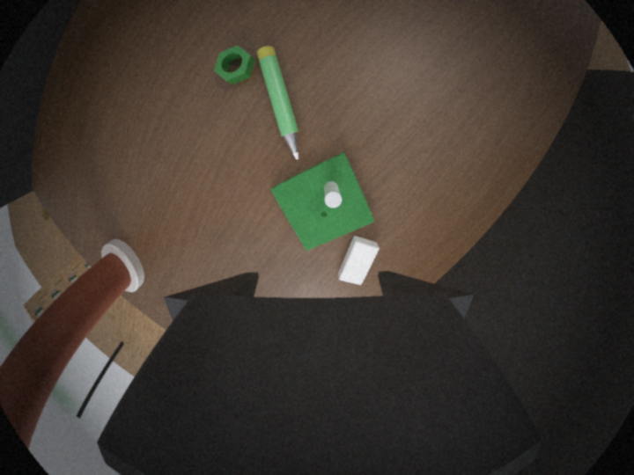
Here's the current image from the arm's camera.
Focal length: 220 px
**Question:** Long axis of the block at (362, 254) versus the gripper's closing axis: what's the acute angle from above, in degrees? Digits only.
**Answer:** 72

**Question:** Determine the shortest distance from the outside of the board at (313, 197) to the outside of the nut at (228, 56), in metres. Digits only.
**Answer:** 0.11

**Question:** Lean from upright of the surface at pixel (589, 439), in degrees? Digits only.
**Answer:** 0

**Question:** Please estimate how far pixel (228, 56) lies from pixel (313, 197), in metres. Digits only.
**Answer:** 0.16

